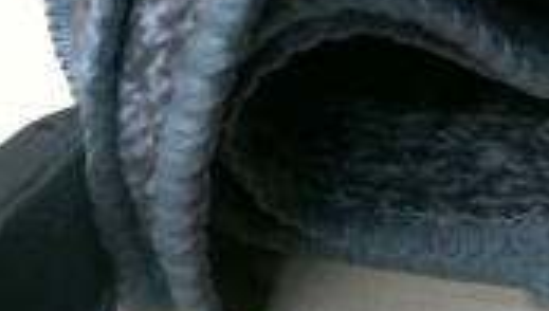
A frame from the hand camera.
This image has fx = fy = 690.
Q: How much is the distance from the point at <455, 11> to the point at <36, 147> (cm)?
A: ~4.5 centimetres
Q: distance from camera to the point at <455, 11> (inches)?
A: ~2.4 inches
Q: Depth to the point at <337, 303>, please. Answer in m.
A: ~0.095 metres
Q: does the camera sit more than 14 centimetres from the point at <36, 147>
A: no
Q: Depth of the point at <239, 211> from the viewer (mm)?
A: ~86 millimetres
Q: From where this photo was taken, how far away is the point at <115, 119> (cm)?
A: ~6.5 centimetres
